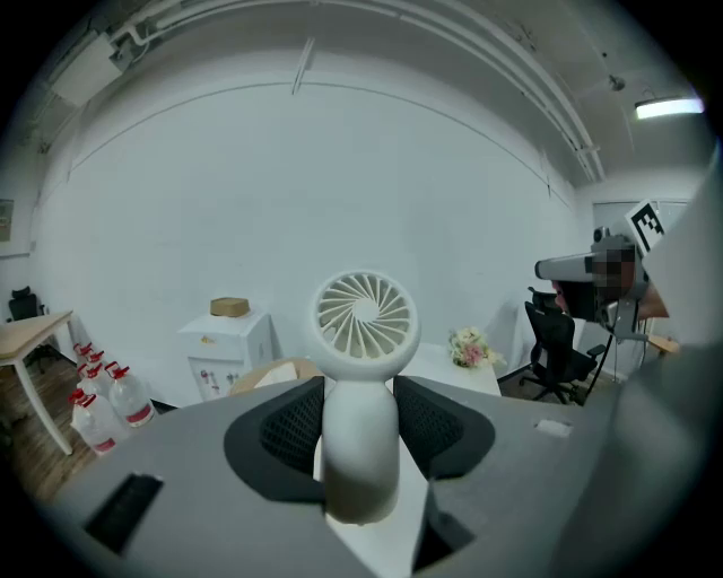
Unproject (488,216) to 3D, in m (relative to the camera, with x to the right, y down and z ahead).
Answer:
(0.886, -0.524, 0.983)

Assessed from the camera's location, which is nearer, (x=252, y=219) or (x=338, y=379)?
(x=338, y=379)

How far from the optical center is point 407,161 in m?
0.807

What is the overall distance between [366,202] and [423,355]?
2.444 ft

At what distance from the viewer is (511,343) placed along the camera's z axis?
1.291m

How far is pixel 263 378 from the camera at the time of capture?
0.956 feet

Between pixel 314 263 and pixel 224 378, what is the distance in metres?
0.631

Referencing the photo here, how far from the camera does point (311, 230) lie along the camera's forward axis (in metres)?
0.772

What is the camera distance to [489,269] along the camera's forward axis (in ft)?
3.459

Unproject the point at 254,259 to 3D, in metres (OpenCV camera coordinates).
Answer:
(-0.513, -0.152, 0.734)

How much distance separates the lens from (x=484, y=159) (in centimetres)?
91.1

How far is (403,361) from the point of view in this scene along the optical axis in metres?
0.097

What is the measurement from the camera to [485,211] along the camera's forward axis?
3.186 ft

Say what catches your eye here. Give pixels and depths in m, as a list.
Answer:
- fan [365,321]: 0.103 m

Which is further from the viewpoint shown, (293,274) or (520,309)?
(520,309)

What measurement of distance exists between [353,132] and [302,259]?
0.736 meters

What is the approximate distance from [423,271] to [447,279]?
191mm

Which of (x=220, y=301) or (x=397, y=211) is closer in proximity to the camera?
(x=220, y=301)
